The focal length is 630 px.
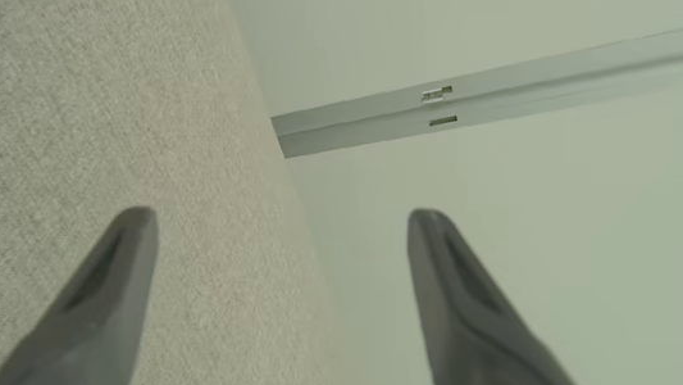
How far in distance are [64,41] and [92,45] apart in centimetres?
1.9

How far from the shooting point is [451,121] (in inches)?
28.01

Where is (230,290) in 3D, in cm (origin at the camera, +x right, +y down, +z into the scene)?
(-6.1, 5.3, 33.6)

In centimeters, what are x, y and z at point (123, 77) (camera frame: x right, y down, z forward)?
(-9.3, -4.9, 26.0)

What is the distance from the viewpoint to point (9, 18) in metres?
0.193

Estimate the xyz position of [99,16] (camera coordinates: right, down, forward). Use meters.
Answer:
(-0.100, -0.073, 0.250)

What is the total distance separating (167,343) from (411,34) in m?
0.493

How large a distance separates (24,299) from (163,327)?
8.2cm

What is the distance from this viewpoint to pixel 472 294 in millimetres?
93

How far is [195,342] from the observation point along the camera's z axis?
0.925 feet

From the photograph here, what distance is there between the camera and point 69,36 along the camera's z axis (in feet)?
0.738

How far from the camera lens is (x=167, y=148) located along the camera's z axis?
0.288m

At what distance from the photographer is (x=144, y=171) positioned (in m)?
0.263

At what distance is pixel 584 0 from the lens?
642 millimetres

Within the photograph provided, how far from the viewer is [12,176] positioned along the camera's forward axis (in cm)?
18.1
